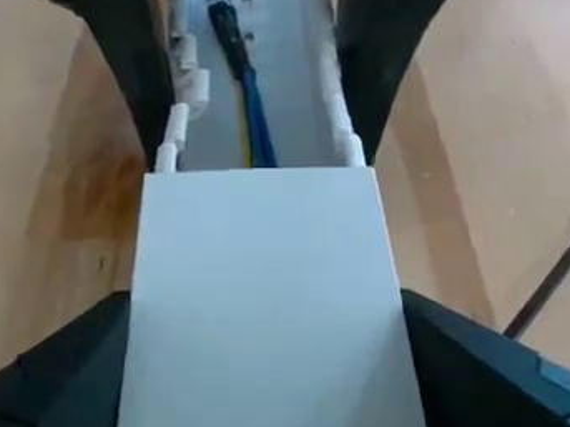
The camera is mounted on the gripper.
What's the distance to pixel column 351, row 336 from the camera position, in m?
0.091 m

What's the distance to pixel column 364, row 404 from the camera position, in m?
0.085 m

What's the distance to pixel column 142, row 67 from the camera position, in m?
0.146 m

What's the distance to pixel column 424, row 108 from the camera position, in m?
0.201 m

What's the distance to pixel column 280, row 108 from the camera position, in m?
0.151 m

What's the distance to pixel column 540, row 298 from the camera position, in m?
0.156 m

